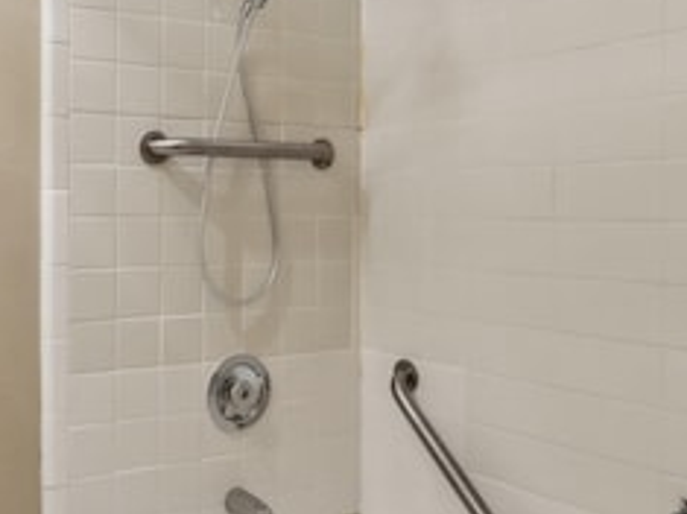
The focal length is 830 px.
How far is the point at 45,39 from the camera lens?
1579mm

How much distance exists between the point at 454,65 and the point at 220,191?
572 millimetres

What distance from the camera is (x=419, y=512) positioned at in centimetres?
200

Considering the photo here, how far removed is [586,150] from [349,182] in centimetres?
59

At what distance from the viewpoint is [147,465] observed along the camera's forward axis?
69.0 inches

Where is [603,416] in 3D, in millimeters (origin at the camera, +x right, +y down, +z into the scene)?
(438, 279, 1652)

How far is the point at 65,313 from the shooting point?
162 centimetres

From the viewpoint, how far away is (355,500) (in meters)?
2.12

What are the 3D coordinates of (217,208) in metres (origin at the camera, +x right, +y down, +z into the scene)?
(-0.29, -0.11, 1.83)

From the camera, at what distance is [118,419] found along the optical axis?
1705mm

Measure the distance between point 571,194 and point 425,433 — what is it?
0.59 metres

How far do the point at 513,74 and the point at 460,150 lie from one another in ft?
0.64

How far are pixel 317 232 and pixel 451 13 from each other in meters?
0.57

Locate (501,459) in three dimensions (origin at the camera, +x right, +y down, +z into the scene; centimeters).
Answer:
(29, 40, 182)

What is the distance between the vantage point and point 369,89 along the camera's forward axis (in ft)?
6.78

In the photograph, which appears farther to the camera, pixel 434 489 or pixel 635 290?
pixel 434 489

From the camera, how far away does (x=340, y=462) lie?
2083 mm

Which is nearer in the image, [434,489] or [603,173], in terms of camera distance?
[603,173]

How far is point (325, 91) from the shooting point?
2019 millimetres

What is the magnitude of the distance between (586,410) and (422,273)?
45 centimetres
